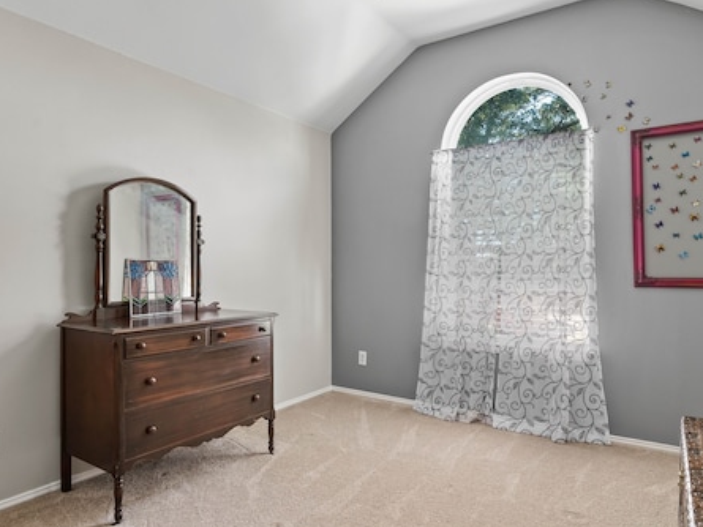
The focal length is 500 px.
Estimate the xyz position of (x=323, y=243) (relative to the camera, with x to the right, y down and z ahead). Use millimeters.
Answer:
(-258, -181, 4508)

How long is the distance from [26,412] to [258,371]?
1195 mm

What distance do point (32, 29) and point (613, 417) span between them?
409 cm

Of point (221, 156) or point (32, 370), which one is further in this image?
point (221, 156)

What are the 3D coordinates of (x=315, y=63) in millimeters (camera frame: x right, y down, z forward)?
(-273, -1498, 3710)

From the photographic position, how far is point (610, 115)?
3.32 m

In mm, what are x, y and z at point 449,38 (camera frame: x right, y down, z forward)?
(784, -1806, 3972)

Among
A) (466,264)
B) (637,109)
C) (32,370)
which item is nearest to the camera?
(32,370)

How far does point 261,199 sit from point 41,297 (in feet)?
5.65

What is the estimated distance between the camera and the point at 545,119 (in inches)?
146

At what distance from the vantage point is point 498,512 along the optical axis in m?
2.38

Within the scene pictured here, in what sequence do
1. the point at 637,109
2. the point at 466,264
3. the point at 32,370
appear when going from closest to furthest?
the point at 32,370 → the point at 637,109 → the point at 466,264

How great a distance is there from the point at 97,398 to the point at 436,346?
2441mm

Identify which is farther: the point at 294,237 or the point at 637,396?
the point at 294,237

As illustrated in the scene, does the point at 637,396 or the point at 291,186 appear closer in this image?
the point at 637,396

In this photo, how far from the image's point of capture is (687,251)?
10.0 feet

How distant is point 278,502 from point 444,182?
2.57m

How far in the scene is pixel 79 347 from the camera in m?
2.52

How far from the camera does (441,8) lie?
3.49 meters

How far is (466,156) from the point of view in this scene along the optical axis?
383cm

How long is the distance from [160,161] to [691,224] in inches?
130

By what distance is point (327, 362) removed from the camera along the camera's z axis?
15.0ft

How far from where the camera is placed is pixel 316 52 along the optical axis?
3.63 meters
